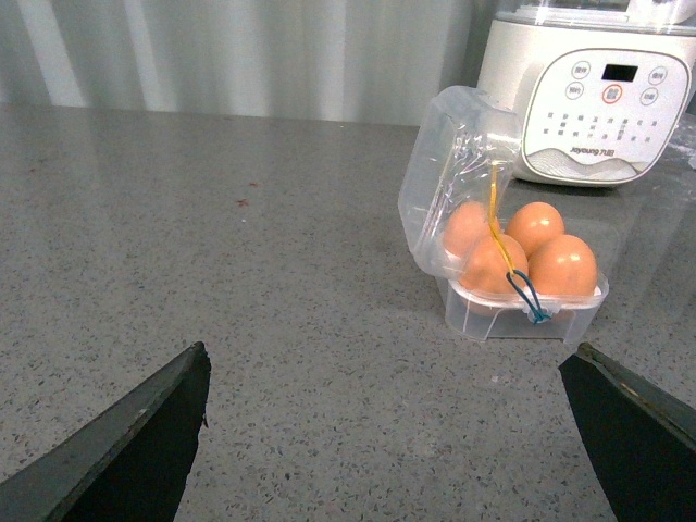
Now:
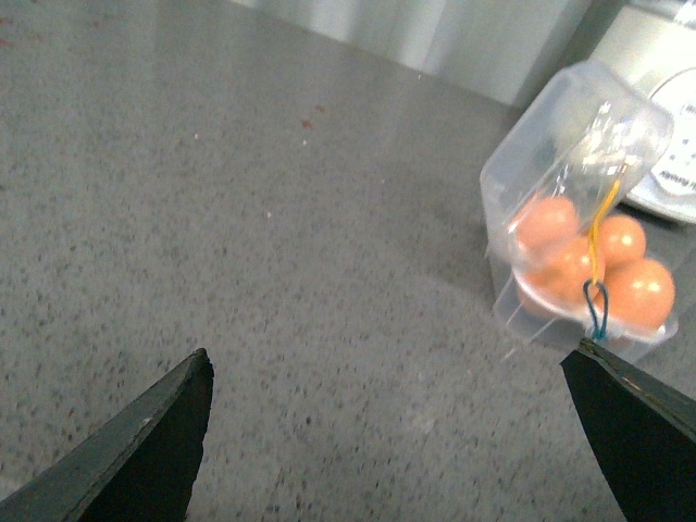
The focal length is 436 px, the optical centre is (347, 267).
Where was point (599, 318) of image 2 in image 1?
[532, 300]
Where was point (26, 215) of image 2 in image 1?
out of view
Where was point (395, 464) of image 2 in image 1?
[376, 493]
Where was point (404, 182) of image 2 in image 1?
[343, 228]
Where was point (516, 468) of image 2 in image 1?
[491, 462]
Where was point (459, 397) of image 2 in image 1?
[427, 412]
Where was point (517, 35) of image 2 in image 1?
[416, 66]
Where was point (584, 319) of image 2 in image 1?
[522, 305]
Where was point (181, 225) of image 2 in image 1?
[139, 331]
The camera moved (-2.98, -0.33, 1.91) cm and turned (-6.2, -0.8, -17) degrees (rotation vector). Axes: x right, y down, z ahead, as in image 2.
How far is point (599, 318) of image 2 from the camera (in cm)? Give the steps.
Same point in image 1: (532, 300)
Lens distortion: small
With the camera's turn undone = (532, 300) rotated by (6.2, 0.8, 17) degrees = (527, 307)
Parallax in x = 527 - 599 = -72 px
Pixels from centre = 527 - 347 = 180 px
Depth = (focal length · move right - pixels from centre · move ahead) / parallax = (436 · (-2.98) - 180 · 1.91) / (-72) = (-1299.28 - 343.8) / (-72) = -1643.08 / (-72) = 22.8 cm
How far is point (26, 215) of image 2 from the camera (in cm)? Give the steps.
Same point in image 1: out of view, so can't triangulate
Depth by eye ≈ 21.5 cm
